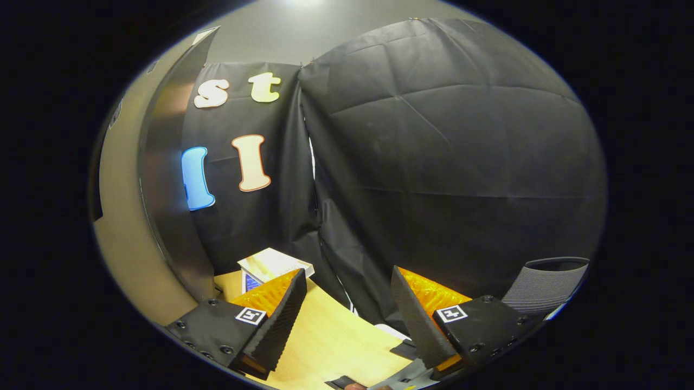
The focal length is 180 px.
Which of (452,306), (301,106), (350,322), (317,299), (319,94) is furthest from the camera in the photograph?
(301,106)

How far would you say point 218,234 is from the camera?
22.35 inches

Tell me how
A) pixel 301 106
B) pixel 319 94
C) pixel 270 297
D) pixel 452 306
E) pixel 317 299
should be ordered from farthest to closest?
pixel 301 106 → pixel 319 94 → pixel 317 299 → pixel 270 297 → pixel 452 306

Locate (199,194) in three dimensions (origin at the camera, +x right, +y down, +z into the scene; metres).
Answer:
(-0.565, -0.017, 0.481)

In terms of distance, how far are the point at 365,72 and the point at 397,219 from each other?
0.645 m

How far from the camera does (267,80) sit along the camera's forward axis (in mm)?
688

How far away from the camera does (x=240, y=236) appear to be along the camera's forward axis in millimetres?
645

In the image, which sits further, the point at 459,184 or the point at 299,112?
the point at 299,112

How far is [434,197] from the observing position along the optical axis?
0.458 metres

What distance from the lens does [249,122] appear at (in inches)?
25.74

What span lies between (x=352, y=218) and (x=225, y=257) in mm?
614

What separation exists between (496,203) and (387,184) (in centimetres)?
35.2

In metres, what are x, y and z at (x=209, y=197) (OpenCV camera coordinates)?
(-0.540, -0.003, 0.517)

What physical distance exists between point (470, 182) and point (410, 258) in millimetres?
369

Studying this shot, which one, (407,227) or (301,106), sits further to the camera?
(301,106)

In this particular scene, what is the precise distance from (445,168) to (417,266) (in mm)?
406

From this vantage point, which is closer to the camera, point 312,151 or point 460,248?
point 460,248

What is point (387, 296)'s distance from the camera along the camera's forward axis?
71.0cm

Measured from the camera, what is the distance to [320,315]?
0.399 metres

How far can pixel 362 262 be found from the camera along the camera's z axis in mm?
754

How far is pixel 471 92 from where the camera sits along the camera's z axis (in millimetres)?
294

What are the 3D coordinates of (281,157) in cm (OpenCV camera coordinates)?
(-33.0, -23.2, 79.9)

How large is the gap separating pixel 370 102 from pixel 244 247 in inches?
33.48
